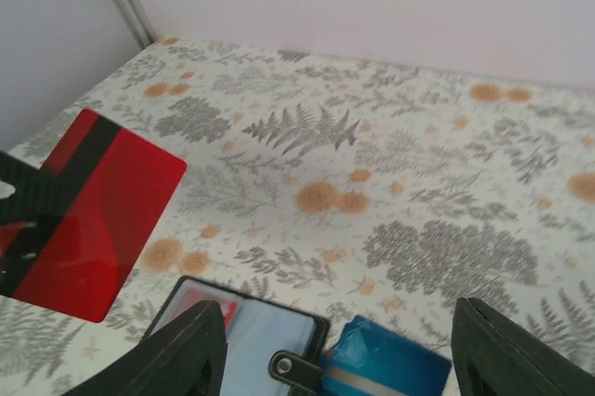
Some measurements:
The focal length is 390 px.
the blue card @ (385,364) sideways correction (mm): right: 33
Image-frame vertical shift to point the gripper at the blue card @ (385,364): down
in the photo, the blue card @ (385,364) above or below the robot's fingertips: below
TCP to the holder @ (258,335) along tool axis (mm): 160
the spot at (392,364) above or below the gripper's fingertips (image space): below
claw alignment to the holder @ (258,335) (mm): left: 70 and down: 178
